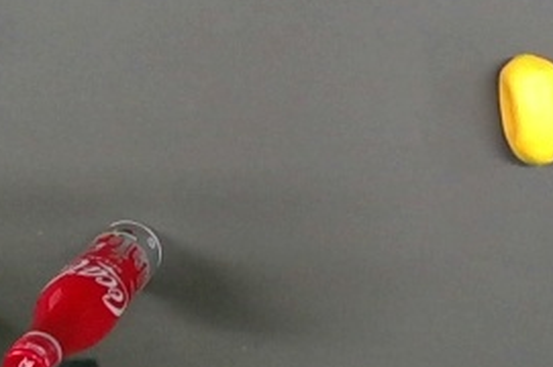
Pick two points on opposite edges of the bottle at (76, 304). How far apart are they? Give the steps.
Physical size ≈ 5.0 cm
Edge pixels: (52, 279), (105, 333)
Size in pixels = √((105 - 52)² + (333 - 279)²) = 76 px
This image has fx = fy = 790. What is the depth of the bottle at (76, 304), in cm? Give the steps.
Distance = focal length · physical size / size in pixels = 790 · 5.0 / 76 = 52.0 cm
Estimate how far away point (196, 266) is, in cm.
63.3
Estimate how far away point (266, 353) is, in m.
0.65
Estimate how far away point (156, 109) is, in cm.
60.8
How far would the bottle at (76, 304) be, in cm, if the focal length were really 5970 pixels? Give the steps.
Distance = focal length · physical size / size in pixels = 5970 · 5.0 / 76 = 392.8 cm
